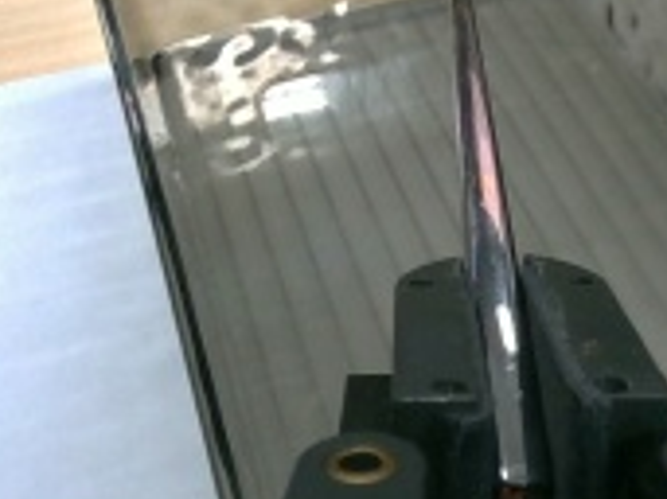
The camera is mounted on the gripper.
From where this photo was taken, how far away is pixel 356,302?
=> 22.4 centimeters
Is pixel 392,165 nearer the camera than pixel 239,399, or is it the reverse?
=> Pixel 239,399
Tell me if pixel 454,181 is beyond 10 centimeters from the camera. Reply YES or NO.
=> YES
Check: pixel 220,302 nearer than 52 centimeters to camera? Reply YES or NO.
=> YES
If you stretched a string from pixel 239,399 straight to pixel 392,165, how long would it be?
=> 8.5 centimeters
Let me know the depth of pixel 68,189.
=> 25.9 centimeters
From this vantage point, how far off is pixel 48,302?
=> 23.5 centimeters
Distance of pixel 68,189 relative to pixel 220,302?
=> 6.5 centimeters
